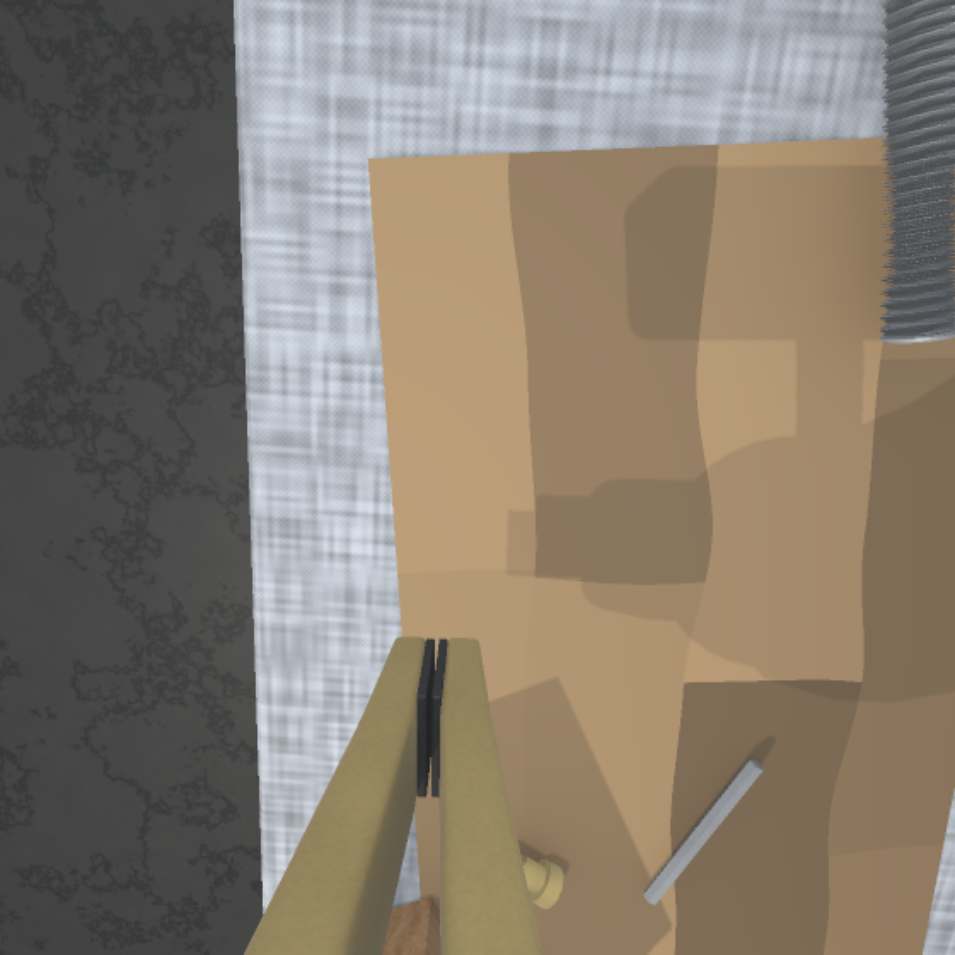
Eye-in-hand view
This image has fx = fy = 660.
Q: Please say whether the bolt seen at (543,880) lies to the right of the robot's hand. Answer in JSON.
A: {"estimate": true}
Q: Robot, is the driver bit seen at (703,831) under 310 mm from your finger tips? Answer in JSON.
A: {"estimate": true}
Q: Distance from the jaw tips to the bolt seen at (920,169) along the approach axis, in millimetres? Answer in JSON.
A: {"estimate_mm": 82}
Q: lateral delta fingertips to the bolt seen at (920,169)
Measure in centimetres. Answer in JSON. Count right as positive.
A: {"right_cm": 12.3}
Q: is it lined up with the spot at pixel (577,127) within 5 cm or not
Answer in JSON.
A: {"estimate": false}
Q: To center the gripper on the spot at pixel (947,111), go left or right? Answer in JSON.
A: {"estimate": "right"}
